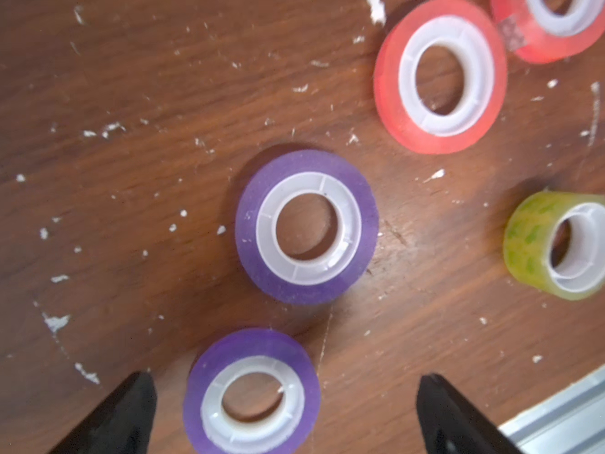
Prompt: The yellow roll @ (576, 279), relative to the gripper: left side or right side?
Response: right

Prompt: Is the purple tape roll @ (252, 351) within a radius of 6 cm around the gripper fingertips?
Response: yes

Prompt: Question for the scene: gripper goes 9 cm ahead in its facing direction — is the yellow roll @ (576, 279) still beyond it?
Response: no

